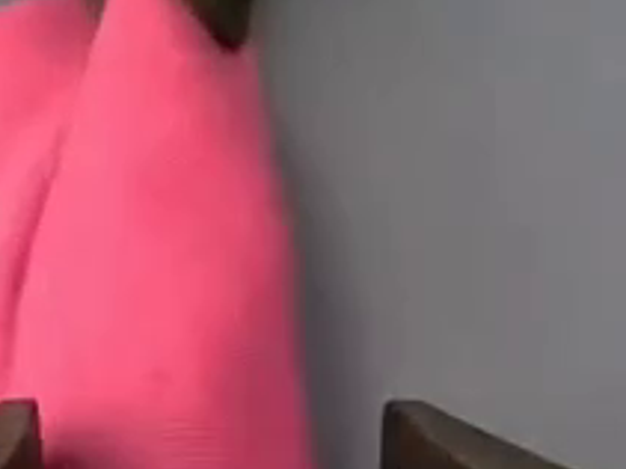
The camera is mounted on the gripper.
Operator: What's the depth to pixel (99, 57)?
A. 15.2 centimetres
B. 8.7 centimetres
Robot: A
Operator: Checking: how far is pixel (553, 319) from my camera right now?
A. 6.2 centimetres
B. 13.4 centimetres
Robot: B
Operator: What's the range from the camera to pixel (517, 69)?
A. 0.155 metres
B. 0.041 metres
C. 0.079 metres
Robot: A
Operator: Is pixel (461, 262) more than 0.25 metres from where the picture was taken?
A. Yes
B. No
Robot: B
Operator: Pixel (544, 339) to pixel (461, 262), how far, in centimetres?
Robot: 1.6 centimetres
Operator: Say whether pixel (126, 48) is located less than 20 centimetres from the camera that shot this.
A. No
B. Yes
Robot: B
